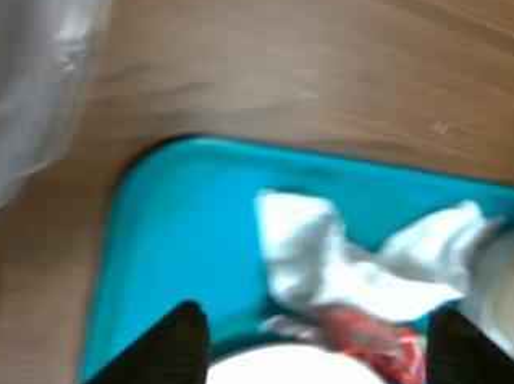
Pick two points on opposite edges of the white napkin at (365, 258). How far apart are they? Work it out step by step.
Physical span ≈ 13.6 cm
Opposite edges: (262, 252), (467, 264)
Span in pixels = √((467 − 262)² + (264 − 252)²) = 205 px
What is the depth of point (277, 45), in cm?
31.0
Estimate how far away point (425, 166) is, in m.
0.35
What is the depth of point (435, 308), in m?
0.34
